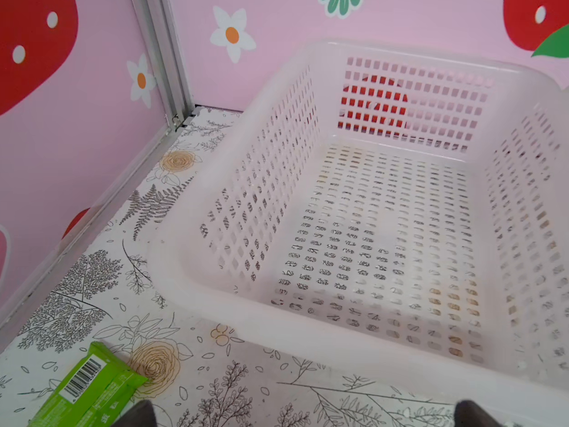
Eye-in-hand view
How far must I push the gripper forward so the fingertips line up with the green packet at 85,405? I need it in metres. Approx. 0.069 m
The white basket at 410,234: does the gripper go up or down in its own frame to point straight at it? Down
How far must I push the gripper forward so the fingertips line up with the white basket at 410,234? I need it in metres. Approx. 0.211 m
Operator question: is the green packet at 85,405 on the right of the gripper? No
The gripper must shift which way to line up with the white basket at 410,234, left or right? Right
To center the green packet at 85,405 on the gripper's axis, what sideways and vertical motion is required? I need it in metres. Left 0.138 m; down 0.084 m
